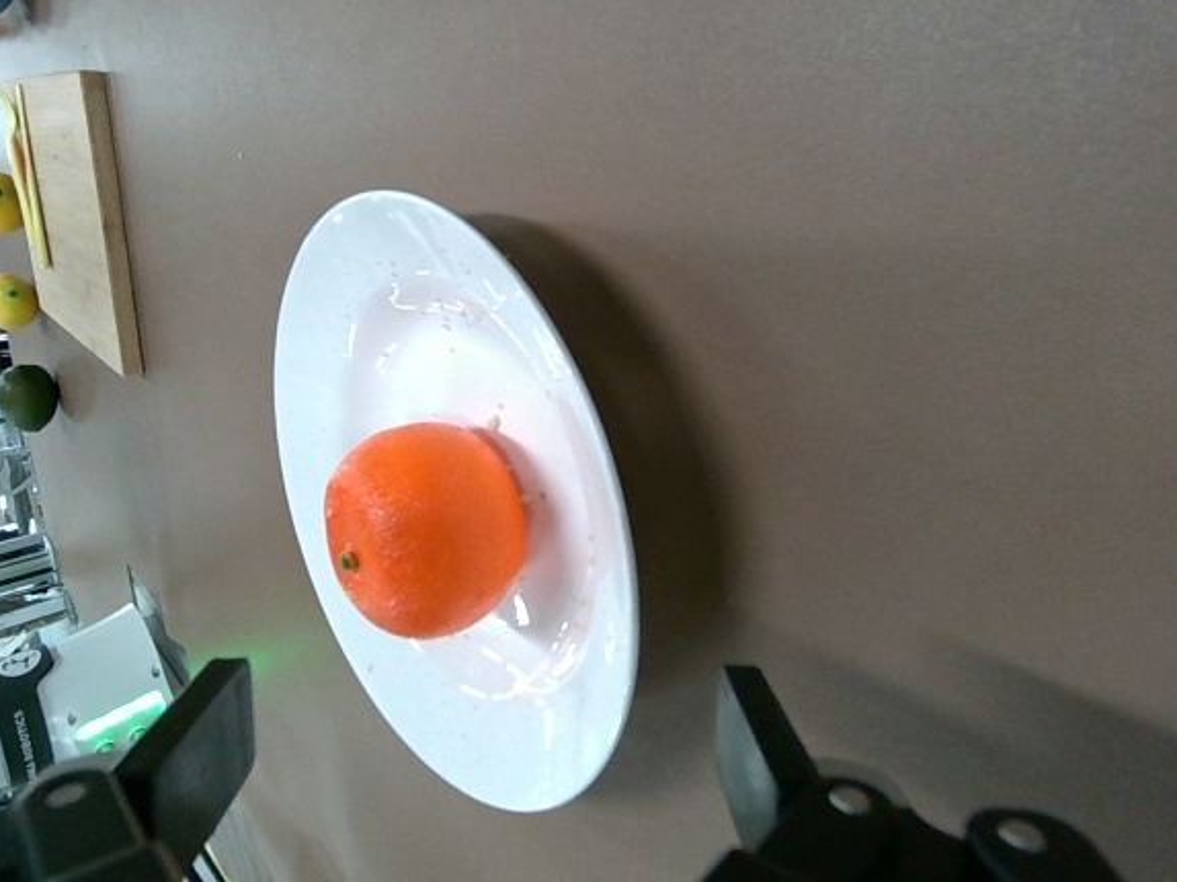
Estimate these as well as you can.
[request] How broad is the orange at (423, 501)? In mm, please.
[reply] 66mm
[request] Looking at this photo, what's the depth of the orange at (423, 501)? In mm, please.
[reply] 252mm
